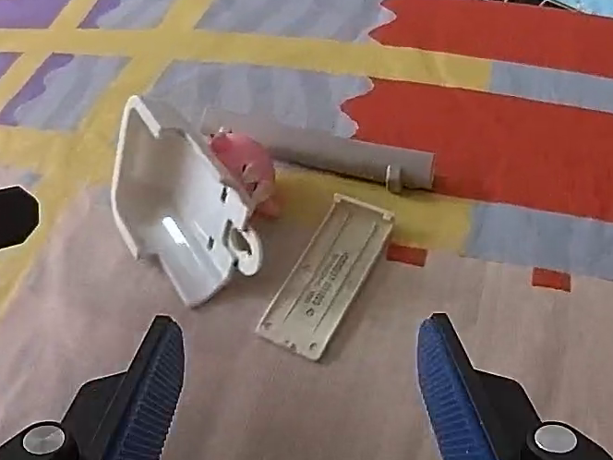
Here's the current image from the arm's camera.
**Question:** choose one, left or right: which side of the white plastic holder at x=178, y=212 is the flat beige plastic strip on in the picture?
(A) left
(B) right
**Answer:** (B)

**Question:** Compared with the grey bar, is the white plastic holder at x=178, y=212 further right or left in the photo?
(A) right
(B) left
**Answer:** (B)

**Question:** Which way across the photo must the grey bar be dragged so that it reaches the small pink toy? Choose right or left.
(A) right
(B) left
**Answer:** (B)

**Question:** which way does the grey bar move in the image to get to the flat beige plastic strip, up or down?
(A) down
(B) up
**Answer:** (A)

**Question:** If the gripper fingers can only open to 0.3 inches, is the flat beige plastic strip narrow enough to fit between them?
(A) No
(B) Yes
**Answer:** (A)

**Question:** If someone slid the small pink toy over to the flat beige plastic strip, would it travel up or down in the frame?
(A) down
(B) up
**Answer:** (A)

